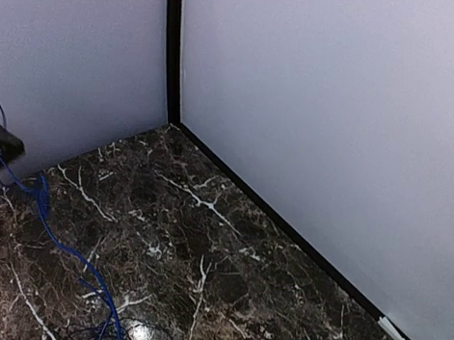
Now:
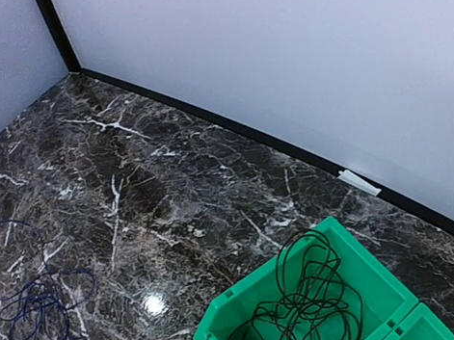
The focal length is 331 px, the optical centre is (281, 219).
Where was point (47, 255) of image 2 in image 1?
[128, 301]
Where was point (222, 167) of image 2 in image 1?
[296, 286]
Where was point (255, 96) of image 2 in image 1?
[338, 239]
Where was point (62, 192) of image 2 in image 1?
[151, 248]
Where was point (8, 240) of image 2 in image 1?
[87, 267]
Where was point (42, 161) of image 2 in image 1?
[134, 207]
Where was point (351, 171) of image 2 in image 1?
[387, 319]
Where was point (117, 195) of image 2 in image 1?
[204, 275]
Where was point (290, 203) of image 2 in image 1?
[340, 334]
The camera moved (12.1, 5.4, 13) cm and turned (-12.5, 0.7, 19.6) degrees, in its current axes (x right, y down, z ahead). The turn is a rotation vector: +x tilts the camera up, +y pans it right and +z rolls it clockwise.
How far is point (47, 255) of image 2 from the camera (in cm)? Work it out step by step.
Match in image 1: (128, 301)
Lens distortion: too large to triangulate
Depth ≈ 40.0 cm
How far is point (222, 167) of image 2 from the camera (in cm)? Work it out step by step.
Match in image 1: (296, 286)
Lens distortion: small
Without the rotation = (296, 286) rotated by (12.5, -0.7, -19.6) degrees = (301, 206)
Parallax in x = 301 − 222 = 79 px
Pixels from centre = 301 − 281 = 20 px
Depth = (focal length × move right − pixels from centre × move ahead) ÷ parallax = (331 × 12.1 − 20 × 13) ÷ 79 = (4005.1 − 260) ÷ 79 = 3745.1 ÷ 79 = 47.4 cm
